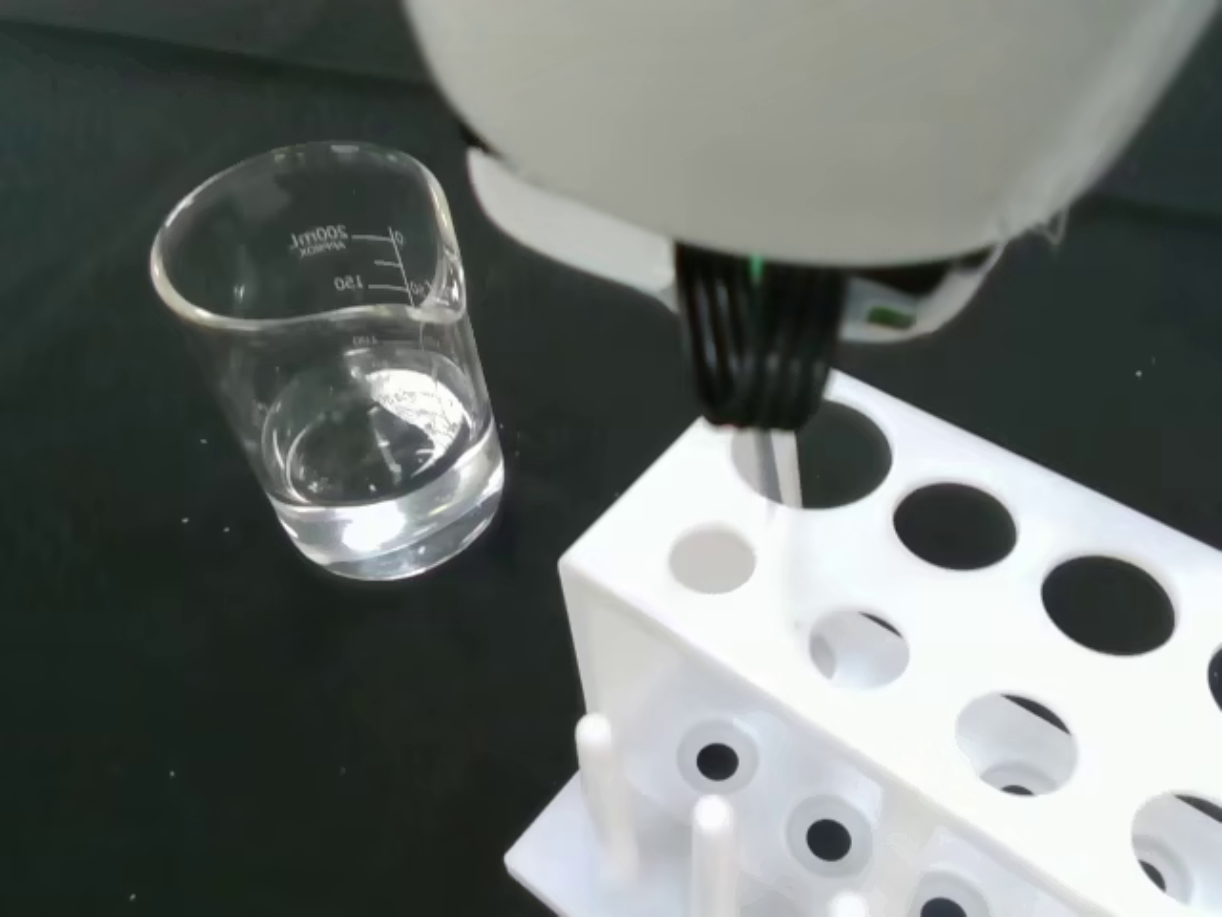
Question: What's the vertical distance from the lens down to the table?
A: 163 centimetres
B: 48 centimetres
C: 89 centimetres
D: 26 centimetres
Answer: D

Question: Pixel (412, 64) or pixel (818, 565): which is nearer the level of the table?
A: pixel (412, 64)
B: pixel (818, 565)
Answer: A

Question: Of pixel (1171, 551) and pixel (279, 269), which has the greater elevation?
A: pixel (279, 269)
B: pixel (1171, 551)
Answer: B

